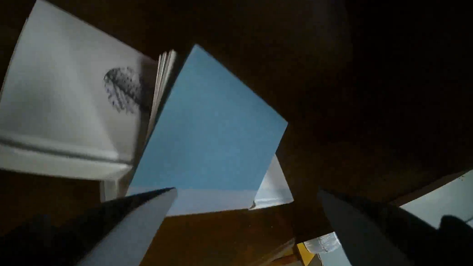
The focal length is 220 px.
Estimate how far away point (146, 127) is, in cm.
21.1
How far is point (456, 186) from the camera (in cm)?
224.8
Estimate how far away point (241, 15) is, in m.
0.266
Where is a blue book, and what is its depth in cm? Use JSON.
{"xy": [216, 136], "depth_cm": 23.6}
